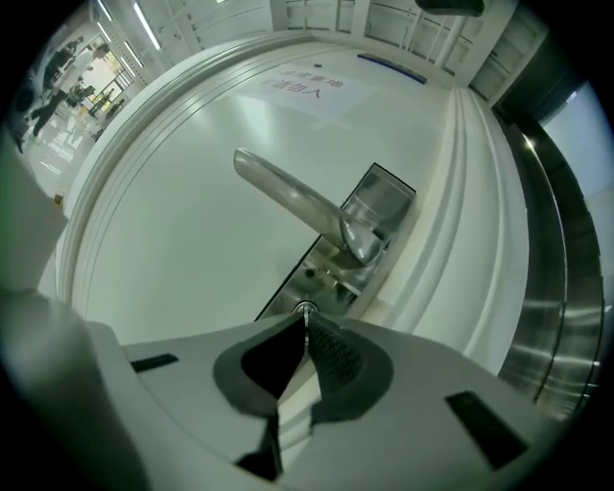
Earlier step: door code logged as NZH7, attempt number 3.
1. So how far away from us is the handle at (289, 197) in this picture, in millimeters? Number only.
99
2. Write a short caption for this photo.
Gripper facing a white door with a metal lever
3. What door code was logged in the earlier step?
NZH7
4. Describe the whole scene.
A gripper with dark fingertips is in front of a white door panel that has a shiny metal lever and a sign with red writing on it. A bright room with a glossy floor and ceiling lights shows at the upper left, and there are shiny metallic surfaces on the right. The view is strongly curved, with dark corners.
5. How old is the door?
The photo doesn't show how old the door is.
